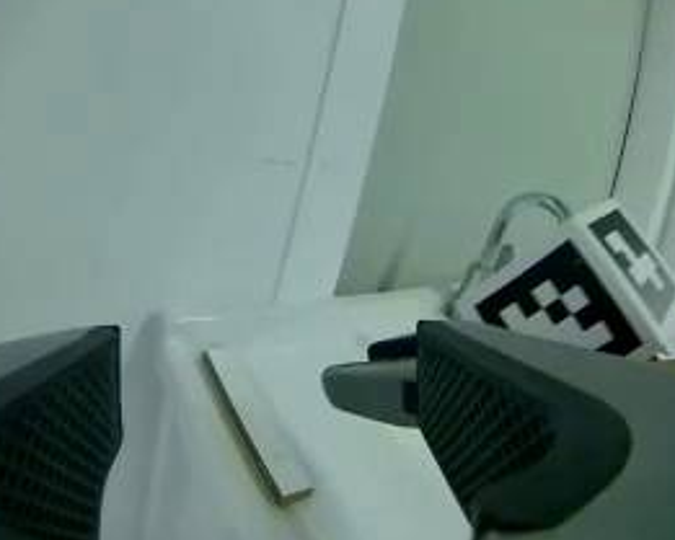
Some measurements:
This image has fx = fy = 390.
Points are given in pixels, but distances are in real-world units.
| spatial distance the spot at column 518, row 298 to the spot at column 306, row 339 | 0.39 meters |
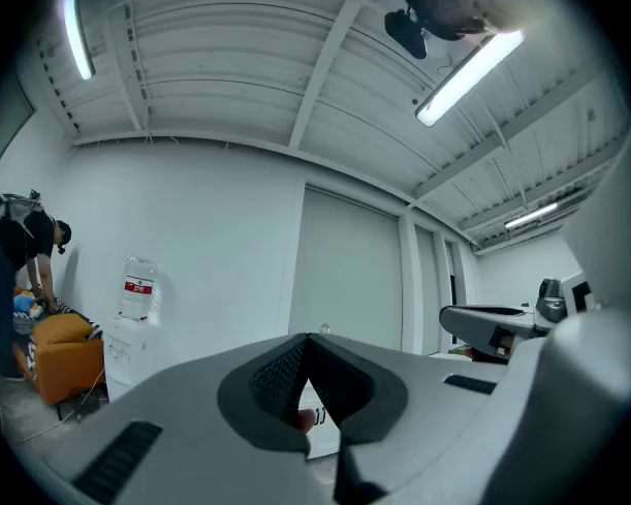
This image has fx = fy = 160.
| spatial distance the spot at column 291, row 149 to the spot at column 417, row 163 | 1.51 meters |
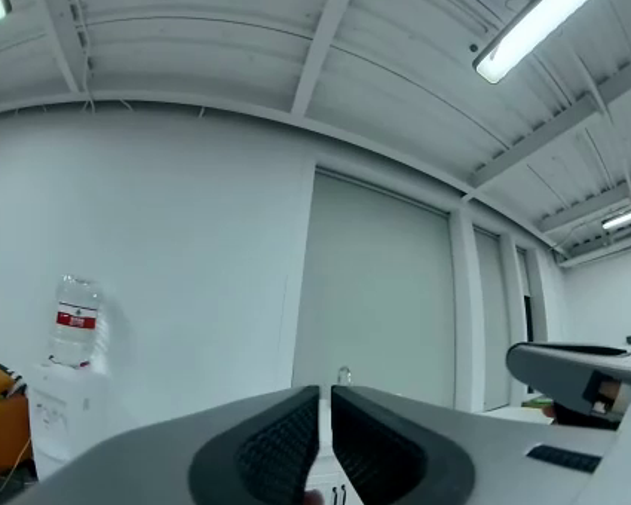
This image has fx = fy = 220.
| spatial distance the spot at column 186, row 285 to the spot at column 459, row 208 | 2.41 meters |
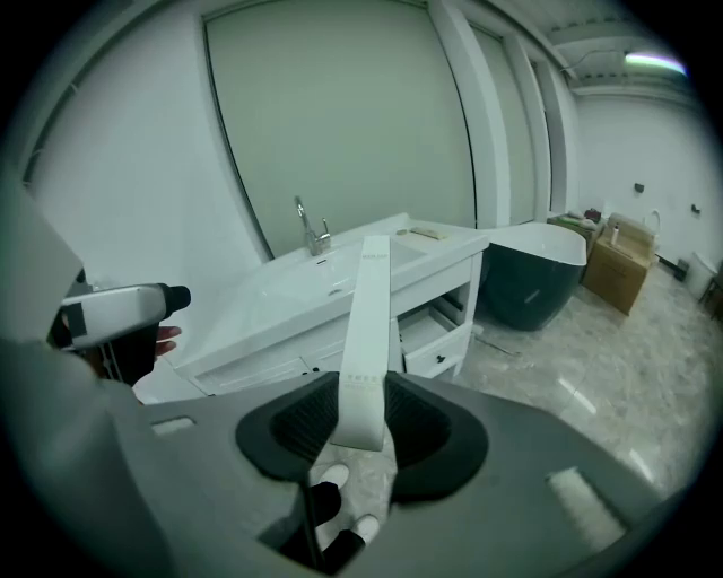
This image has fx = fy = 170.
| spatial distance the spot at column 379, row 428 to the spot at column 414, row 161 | 1.14 meters |
